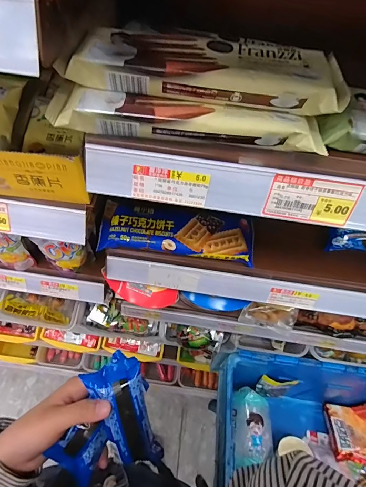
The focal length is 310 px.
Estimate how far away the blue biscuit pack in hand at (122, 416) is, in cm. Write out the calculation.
Opposite edges: (106, 364), (156, 463)
Physical size ≈ 11.0 cm
Size in the image = √((156 − 106)² + (463 − 364)²) = 111 px
Distance = focal length × physical size / size in the image = 310 × 11.0 / 111 = 30.7 cm
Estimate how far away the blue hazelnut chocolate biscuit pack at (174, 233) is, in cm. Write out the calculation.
Opposite edges: (100, 225), (253, 240)
Physical size ≈ 20.9 cm
Size in the image = √((253 − 100)² + (240 − 225)²) = 154 px
Distance = focal length × physical size / size in the image = 310 × 20.9 / 154 = 42.1 cm
